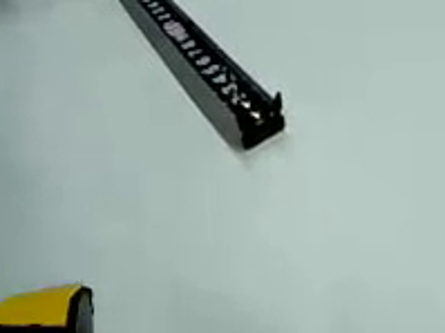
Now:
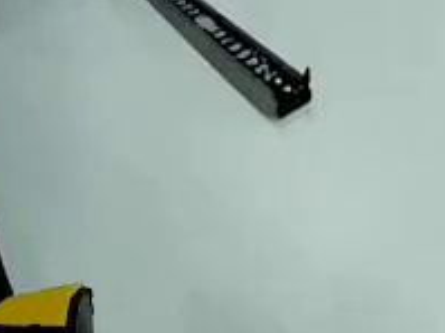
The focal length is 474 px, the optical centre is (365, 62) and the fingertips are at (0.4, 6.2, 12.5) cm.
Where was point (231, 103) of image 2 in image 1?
[196, 129]
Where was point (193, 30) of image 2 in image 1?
[161, 38]
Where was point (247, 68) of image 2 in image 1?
[213, 87]
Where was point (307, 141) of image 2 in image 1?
[280, 172]
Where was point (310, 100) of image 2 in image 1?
[282, 129]
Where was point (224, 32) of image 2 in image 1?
[193, 42]
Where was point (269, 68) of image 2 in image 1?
[237, 88]
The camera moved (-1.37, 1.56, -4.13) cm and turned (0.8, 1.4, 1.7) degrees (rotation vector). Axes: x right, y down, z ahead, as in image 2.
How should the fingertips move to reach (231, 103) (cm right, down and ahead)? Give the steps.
Same point in image 1: (196, 129)
Lens distortion: too large to triangulate
Depth ≈ 26.9 cm
Right of the camera ≈ -7.8 cm
Down from the camera ≈ 2.4 cm
From the fingertips = (right, down, depth) - fingertips = (-7.8, 2.4, 26.9) - (0.4, 6.2, 12.5) = (-8.2, -3.8, 14.4) cm
Between the fingers? no
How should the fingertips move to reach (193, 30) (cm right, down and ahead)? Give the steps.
Same point in image 1: (161, 38)
Lens distortion: too large to triangulate
Depth ≈ 31.1 cm
Right of the camera ≈ -11.8 cm
Down from the camera ≈ -2.2 cm
From the fingertips = (right, down, depth) - fingertips = (-11.8, -2.2, 31.1) - (0.4, 6.2, 12.5) = (-12.2, -8.4, 18.6) cm
Between the fingers? no
